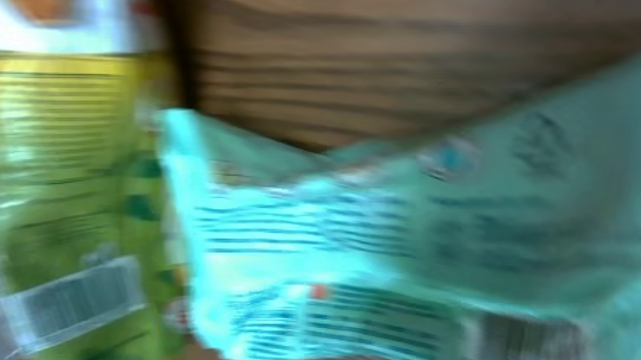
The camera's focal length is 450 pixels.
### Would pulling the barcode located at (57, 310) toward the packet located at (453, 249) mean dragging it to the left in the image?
no

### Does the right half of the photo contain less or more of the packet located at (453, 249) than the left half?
more

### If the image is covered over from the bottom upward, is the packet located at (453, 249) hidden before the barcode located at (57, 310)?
no

